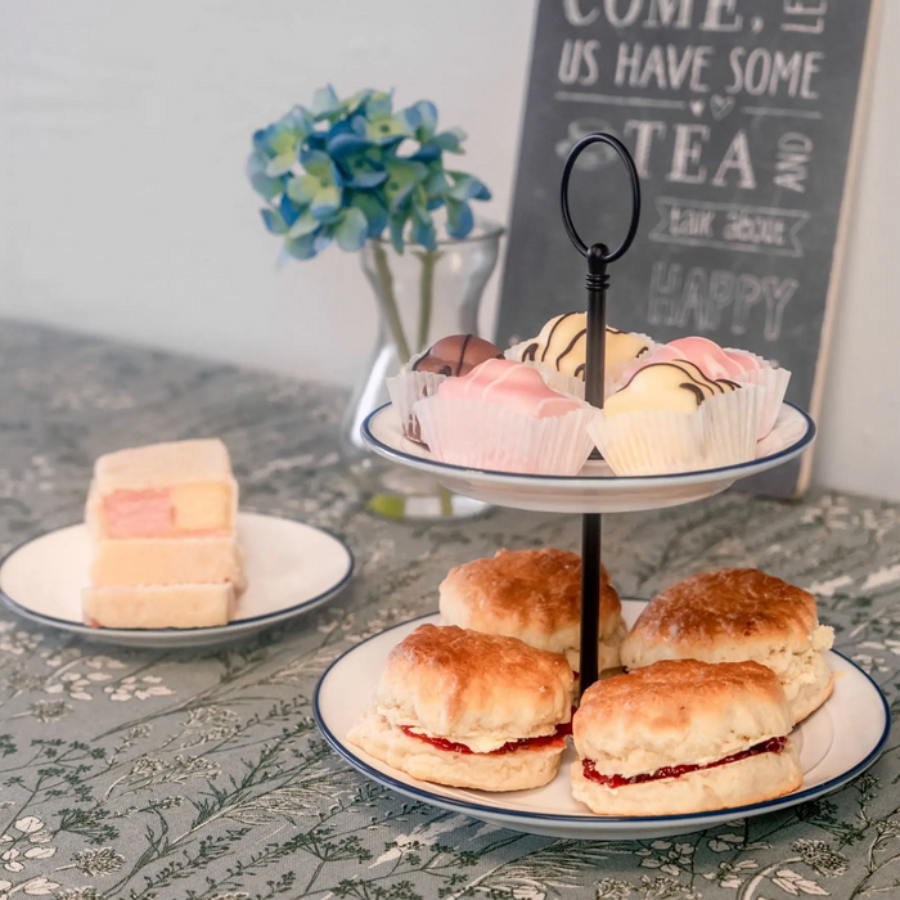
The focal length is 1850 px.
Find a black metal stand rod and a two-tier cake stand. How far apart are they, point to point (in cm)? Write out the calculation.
Black metal stand rod: pixel (594, 378), depth ≈ 63.5 cm
Two-tier cake stand: pixel (592, 504), depth ≈ 60.7 cm
Gap in the image plane ≈ 4.2 cm
Depth gap = 63.5 - 60.7 = 2.8 cm
Straight-line distance = √(gap in the image plane² + depth gap²) = √(4.2² + 2.8²) = 5.0 cm
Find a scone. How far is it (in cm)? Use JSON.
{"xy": [468, 710], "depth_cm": 62.4}
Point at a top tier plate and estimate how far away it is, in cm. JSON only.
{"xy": [590, 477], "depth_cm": 58.3}
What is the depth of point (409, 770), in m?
0.633
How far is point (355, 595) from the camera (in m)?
0.860
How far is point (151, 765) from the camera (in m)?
0.691
